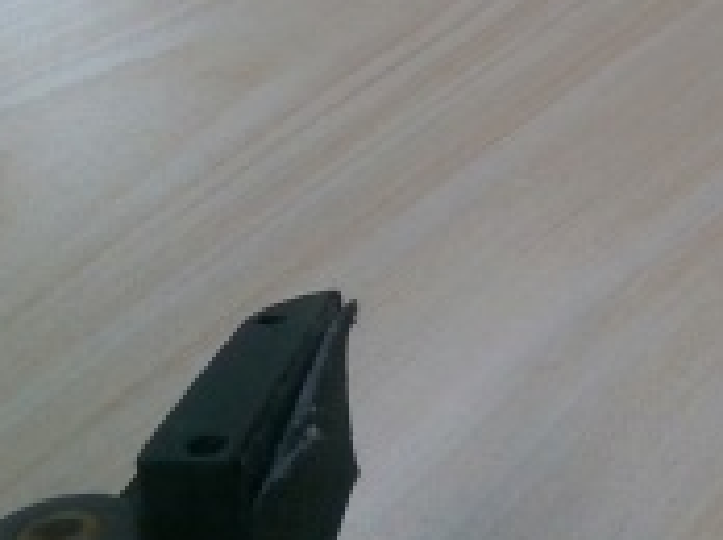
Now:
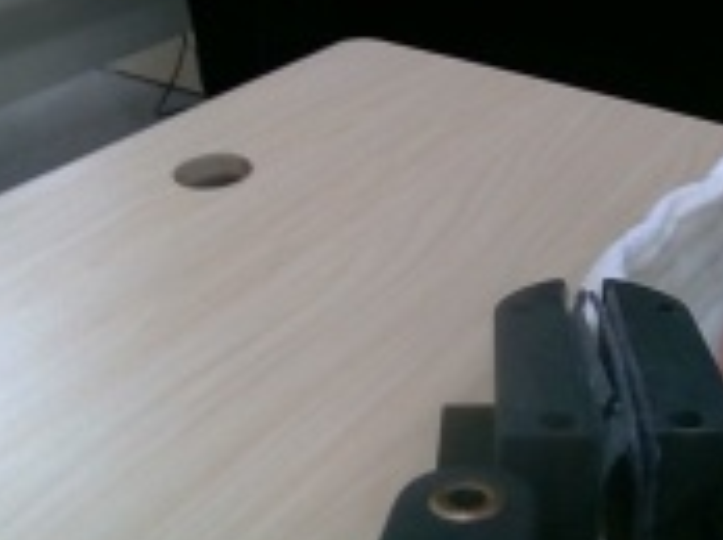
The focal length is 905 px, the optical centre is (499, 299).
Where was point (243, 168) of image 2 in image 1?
out of view
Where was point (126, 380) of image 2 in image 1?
out of view
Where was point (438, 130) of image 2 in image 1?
out of view
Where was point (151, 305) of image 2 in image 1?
out of view
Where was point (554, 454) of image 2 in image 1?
on the gripper
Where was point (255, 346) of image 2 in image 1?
out of view
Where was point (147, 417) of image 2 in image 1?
out of view
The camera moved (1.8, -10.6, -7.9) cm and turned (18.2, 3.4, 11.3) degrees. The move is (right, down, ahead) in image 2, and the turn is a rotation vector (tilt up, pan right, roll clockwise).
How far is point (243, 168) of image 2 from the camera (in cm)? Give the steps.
Match in image 1: out of view, so can't triangulate
Estimated depth ≈ 58.1 cm
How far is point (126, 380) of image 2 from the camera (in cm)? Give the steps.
Match in image 1: out of view, so can't triangulate
Estimated depth ≈ 41.3 cm
